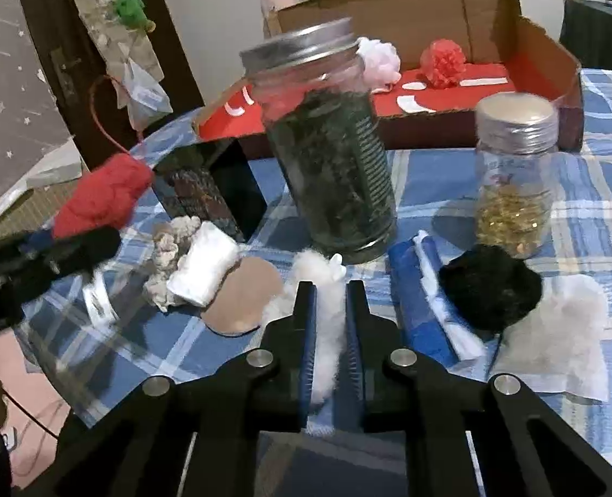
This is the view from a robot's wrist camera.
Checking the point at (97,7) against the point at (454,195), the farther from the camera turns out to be the point at (97,7).
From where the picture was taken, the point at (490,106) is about 12.4 cm away.
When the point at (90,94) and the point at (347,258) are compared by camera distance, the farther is the point at (90,94).
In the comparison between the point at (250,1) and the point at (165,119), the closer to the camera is the point at (250,1).
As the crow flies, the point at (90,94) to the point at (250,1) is 83.3 cm.
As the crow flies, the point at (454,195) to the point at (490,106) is 8.6 cm.
